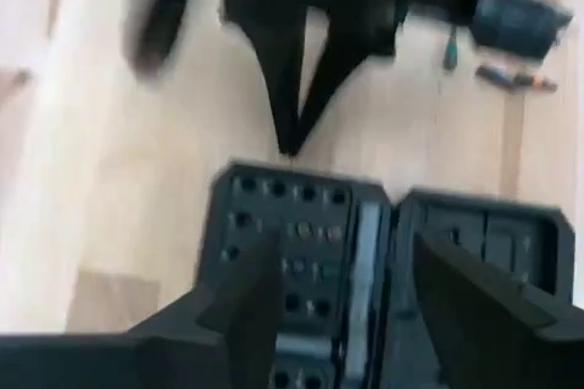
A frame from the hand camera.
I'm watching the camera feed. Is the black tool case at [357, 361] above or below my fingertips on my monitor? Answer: Below.
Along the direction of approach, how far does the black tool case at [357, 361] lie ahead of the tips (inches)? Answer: About 1.9 inches.
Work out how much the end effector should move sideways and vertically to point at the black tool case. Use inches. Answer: Right by 0.4 inches; down by 3.3 inches.
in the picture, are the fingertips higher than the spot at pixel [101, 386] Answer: Yes.
